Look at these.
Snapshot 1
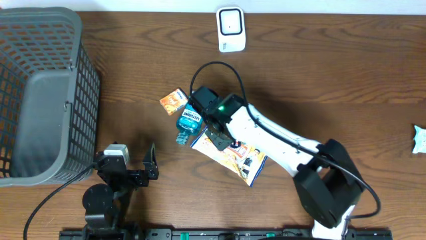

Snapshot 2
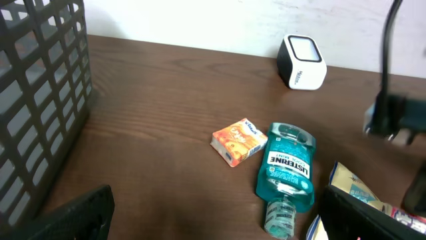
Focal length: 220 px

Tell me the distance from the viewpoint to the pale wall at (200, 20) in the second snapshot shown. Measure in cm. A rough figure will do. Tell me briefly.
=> It's roughly 55cm from the lens.
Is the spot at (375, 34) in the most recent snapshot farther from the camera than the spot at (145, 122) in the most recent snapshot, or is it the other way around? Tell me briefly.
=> The spot at (375, 34) in the most recent snapshot is deeper.
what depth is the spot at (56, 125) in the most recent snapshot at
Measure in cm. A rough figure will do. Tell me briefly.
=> 24cm or so.
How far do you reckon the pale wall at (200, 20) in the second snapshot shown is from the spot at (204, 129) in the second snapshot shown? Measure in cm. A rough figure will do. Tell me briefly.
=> They're about 33cm apart.
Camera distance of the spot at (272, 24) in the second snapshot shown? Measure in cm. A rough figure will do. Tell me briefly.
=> Close to 57cm.
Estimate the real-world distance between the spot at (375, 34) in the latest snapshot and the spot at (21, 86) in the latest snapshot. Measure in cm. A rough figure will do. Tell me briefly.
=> 77cm or so.
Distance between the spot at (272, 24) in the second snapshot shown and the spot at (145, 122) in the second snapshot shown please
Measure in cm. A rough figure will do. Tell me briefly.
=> Somewhere around 43cm.
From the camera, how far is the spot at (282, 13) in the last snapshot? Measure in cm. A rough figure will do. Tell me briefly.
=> I'd estimate 55cm.
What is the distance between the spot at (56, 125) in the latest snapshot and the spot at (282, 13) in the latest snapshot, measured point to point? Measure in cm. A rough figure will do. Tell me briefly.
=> Around 55cm, point to point.
